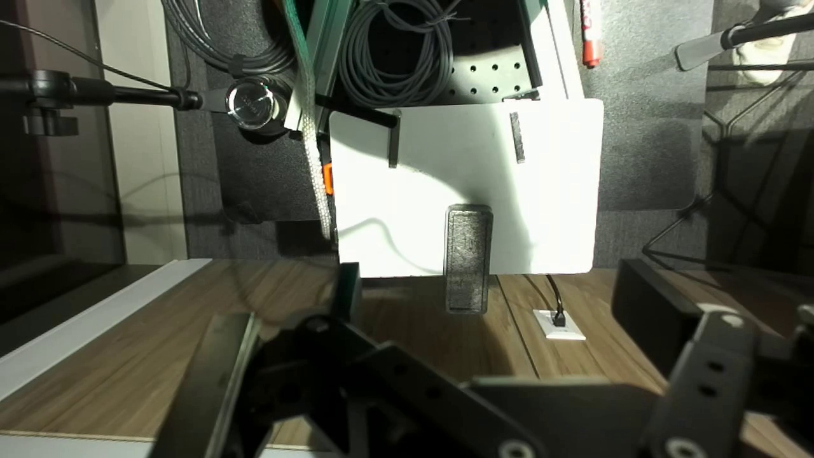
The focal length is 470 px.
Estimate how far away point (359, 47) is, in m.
0.540
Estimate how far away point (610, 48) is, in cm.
56.0
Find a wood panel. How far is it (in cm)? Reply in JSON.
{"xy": [407, 312], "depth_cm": 118.0}
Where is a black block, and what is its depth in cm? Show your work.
Pixel: (469, 258)
Endpoints: (463, 313), (470, 204)
Span in the image = √((470 - 463)² + (313 - 204)²) = 109 px
Real span ≈ 13.2 cm
Depth = focal length · real span / span in the image = 470 · 13.2 / 109 = 56.9 cm
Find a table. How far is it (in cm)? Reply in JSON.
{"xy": [381, 197], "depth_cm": 55.0}
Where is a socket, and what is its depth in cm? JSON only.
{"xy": [570, 331], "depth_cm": 108.2}
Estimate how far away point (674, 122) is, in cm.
57.0
